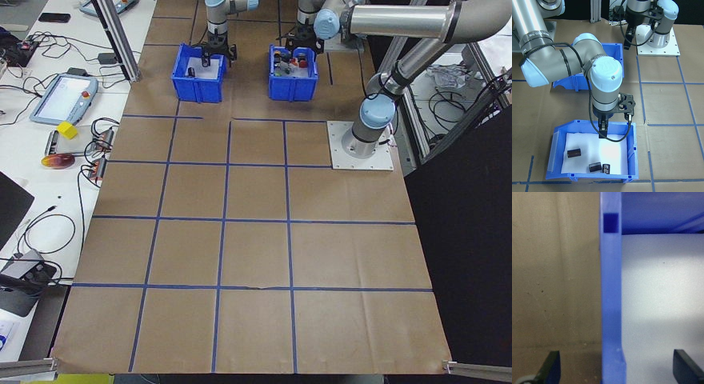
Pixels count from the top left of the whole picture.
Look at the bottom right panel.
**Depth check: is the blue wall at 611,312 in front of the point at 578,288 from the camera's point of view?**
yes

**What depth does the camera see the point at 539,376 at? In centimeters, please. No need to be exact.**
11 centimeters

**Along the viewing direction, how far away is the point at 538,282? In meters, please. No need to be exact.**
0.23 meters

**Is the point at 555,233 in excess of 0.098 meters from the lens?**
yes

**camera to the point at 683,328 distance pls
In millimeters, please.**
224 millimeters

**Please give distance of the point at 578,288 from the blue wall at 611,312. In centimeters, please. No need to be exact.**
14 centimeters

